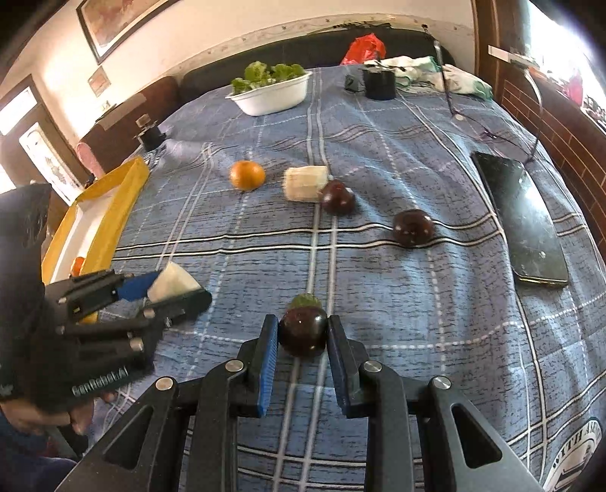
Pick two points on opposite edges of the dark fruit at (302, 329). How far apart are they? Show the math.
Actual size ≈ 2.7 cm
Edge pixels: (301, 357), (303, 306)
Size in pixels = √((303 - 301)² + (357 - 306)²) = 51 px
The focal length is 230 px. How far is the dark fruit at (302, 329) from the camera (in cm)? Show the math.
Depth = focal length · actual size / size in pixels = 230 · 2.7 / 51 = 12.2 cm
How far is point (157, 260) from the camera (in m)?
0.21
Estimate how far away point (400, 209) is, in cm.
17.1
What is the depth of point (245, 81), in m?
0.30
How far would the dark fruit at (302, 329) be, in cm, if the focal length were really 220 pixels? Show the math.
Depth = focal length · actual size / size in pixels = 220 · 2.7 / 51 = 11.6 cm
